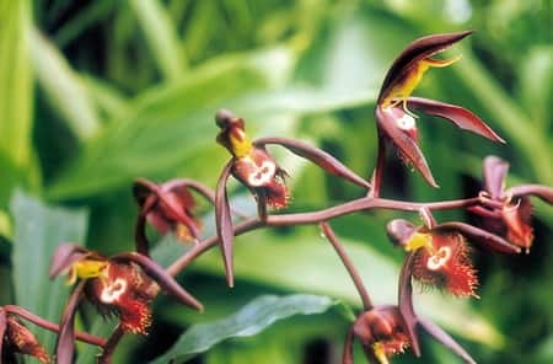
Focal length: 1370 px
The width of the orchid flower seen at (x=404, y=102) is 3 centimeters.
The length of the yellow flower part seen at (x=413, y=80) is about 2 centimeters.
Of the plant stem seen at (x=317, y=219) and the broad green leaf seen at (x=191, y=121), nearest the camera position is the plant stem.
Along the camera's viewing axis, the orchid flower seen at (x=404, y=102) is 27 centimeters out.
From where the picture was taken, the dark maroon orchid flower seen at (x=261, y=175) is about 26 centimeters away.
